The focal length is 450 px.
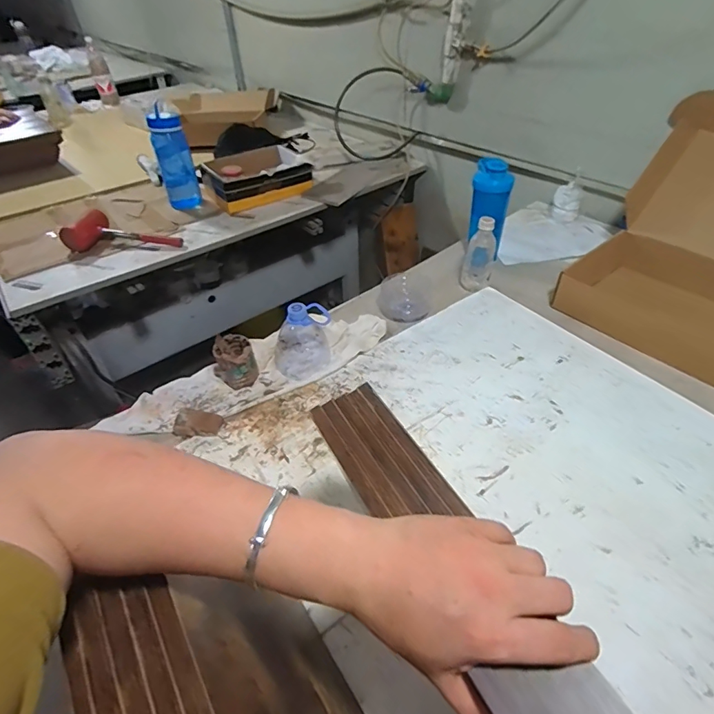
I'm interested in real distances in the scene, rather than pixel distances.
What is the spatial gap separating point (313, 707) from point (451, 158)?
1621 mm

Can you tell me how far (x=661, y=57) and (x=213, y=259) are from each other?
144.6 centimetres

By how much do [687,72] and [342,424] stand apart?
4.423 ft

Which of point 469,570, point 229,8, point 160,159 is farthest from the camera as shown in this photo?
point 229,8

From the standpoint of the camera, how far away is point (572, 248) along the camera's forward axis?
111.0 centimetres

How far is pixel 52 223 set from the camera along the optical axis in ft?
4.750

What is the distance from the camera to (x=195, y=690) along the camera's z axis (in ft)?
0.791

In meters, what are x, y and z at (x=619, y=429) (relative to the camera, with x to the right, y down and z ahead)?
(0.409, 0.112, 0.692)

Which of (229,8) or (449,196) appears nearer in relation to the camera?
(449,196)

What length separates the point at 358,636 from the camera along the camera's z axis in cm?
49.2

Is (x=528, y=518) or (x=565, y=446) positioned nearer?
(x=528, y=518)

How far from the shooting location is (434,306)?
98.1 centimetres

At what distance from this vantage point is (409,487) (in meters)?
0.324

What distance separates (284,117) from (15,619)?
243.0cm

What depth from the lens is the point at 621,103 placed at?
1.210 metres

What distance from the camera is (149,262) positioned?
1215mm

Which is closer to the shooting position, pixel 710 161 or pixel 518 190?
pixel 710 161

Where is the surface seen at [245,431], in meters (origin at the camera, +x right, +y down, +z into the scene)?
(-0.179, 0.120, 0.713)

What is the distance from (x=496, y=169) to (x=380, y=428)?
773mm

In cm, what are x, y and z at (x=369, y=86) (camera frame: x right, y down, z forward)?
(4.2, -93.6, 153.9)

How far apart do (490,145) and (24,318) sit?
4.661 ft

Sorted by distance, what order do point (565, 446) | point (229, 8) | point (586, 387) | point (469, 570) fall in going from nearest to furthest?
point (469, 570)
point (565, 446)
point (586, 387)
point (229, 8)

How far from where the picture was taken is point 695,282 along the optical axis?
875 mm
